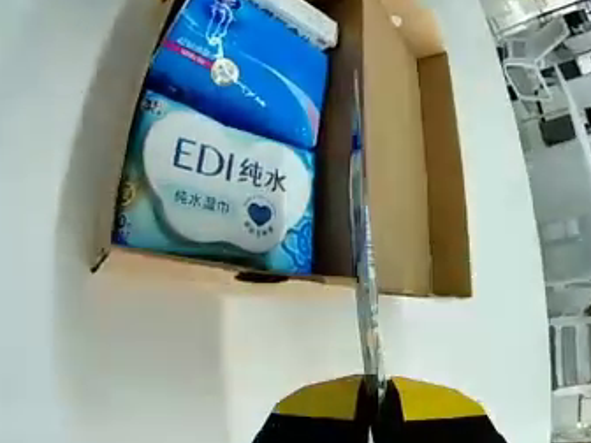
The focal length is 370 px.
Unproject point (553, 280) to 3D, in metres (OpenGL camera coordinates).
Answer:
(0.771, -0.187, -0.919)

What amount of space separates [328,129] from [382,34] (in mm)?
136

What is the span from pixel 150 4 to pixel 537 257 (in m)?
0.90

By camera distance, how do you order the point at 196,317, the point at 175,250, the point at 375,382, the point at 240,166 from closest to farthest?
the point at 375,382, the point at 175,250, the point at 240,166, the point at 196,317

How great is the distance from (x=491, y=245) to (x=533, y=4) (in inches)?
206.50

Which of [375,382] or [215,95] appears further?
[215,95]

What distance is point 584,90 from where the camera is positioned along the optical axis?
11.538 feet

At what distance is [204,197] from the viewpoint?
20.3 centimetres

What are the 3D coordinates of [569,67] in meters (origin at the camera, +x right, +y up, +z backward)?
(3.694, 2.173, -3.783)

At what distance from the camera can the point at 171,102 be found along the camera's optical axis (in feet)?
0.69

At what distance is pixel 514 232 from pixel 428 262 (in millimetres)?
451

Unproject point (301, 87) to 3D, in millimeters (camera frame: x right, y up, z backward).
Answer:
(3, 101, -267)

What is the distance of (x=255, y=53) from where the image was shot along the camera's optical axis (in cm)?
24.5

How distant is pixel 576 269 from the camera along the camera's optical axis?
0.87m

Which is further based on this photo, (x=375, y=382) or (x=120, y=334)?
(x=120, y=334)

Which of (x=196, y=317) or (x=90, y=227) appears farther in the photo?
(x=196, y=317)

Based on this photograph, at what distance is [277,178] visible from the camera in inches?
9.22

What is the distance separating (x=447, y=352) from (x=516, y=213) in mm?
434

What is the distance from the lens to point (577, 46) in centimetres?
371.6

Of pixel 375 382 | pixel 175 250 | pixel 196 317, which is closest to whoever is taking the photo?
pixel 375 382

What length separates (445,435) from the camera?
7.1 cm

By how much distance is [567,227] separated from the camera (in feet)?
3.03

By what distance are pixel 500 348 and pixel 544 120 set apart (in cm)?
375.4
